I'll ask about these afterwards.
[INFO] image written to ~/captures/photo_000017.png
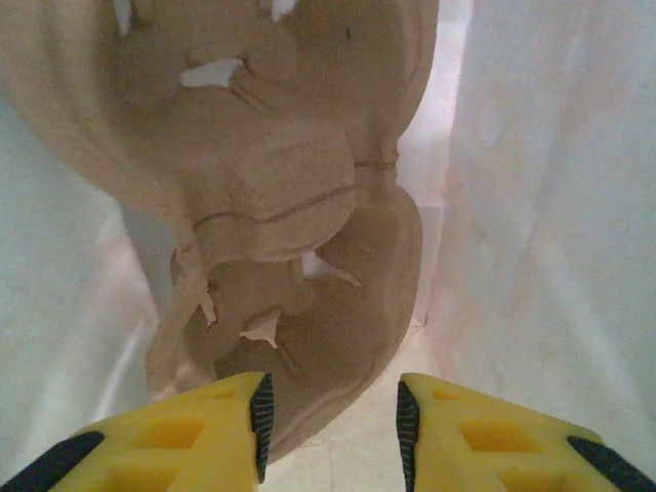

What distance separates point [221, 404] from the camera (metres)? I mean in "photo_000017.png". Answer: ~0.073 m.
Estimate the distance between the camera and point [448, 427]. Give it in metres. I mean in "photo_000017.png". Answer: ~0.065 m.
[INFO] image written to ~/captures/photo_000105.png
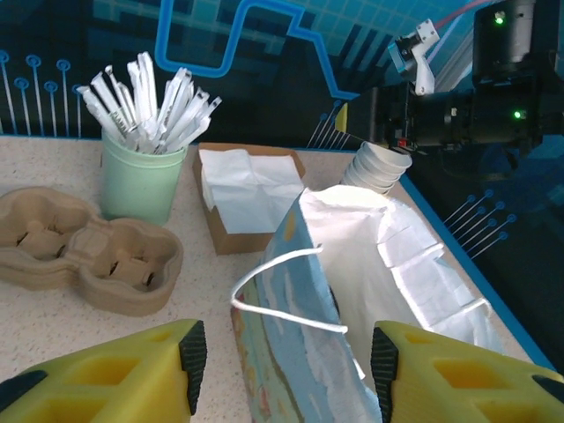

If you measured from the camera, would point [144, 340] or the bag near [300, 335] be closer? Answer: Point [144, 340].
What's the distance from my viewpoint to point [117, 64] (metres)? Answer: ~0.544 m.
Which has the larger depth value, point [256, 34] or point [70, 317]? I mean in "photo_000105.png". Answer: Point [256, 34].
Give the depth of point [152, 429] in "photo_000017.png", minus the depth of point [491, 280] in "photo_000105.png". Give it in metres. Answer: -0.721 m.
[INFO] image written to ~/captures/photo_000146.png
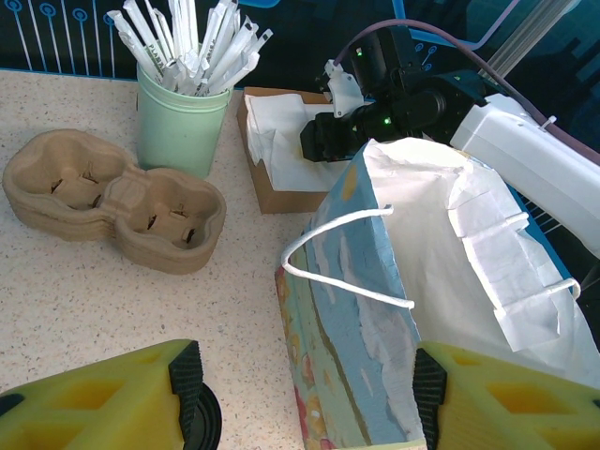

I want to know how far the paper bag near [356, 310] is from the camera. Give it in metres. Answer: ~0.272 m.
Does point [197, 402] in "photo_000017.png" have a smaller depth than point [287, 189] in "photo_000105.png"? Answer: Yes.
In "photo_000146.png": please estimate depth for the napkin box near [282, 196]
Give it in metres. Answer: ~0.509 m.
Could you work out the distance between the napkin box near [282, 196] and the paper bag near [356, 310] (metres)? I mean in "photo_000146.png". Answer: ~0.266 m.
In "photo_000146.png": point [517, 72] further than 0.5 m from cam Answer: Yes.
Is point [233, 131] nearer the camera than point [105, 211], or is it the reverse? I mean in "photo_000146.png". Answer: Point [105, 211].
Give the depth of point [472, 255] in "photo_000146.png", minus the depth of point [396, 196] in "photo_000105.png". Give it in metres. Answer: -0.548 m.
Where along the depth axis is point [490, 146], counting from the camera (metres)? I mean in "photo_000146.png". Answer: ~0.337 m.
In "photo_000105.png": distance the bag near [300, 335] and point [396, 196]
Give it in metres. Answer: ~0.652 m.
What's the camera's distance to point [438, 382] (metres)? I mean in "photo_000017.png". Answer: ~0.082 m.
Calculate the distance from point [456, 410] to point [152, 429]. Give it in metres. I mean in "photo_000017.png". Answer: ~0.052 m.
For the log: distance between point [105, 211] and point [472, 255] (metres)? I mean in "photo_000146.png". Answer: ~0.352 m.
